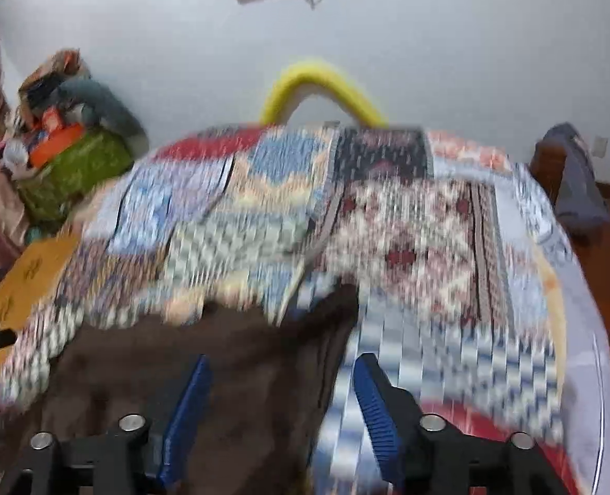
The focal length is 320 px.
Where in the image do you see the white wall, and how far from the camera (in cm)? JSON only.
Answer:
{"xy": [444, 42], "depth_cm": 89.4}

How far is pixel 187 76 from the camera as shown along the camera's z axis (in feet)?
3.904

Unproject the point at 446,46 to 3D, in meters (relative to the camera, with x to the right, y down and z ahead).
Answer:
(0.514, -0.728, 0.903)

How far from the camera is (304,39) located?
3.332 ft

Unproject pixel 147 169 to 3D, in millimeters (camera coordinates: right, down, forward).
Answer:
(-316, -166, 586)

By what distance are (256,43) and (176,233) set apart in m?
0.981

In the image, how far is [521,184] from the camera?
0.411 metres

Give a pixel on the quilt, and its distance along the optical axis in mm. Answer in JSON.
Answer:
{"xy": [418, 229], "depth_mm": 363}

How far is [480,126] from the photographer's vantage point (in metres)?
1.077

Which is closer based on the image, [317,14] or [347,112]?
[317,14]

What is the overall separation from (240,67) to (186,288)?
110.3 centimetres

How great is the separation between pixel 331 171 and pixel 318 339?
1.010 ft

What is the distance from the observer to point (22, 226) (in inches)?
48.89

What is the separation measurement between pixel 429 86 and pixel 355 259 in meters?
1.012

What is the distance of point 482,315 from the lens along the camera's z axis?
268mm

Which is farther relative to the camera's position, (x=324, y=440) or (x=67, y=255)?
(x=67, y=255)

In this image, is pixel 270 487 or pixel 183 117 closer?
pixel 270 487

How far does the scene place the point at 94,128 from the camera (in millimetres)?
1244

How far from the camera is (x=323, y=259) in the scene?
1.164 feet
